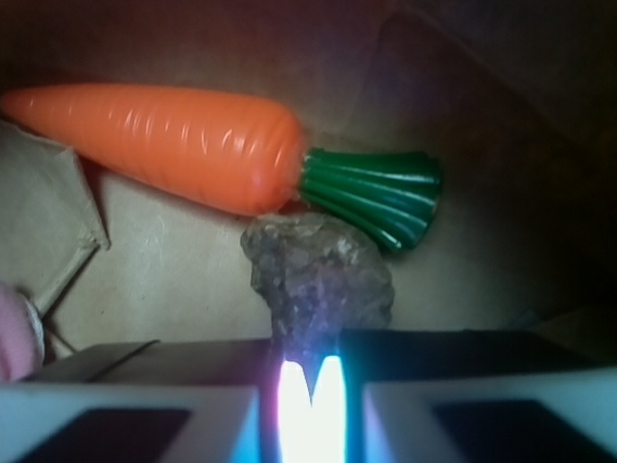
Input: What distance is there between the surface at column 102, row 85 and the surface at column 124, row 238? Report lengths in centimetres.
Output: Close to 4.3 cm.
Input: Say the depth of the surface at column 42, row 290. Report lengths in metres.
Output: It's about 0.098 m away.
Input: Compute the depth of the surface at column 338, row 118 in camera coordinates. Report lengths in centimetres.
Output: Its depth is about 9.5 cm.
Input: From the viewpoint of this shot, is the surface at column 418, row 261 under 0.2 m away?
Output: yes
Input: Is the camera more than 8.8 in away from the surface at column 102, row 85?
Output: no
